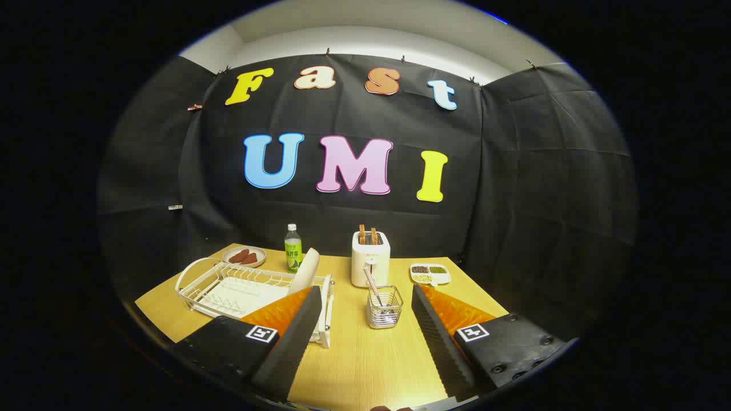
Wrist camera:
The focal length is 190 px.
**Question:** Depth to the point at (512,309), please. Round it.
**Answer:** 66 cm

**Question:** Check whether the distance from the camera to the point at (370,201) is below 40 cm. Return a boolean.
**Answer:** False

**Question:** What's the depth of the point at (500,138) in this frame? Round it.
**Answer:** 83 cm

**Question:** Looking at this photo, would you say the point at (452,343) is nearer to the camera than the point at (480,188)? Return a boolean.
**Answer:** True

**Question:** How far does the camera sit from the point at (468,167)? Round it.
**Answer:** 95 cm

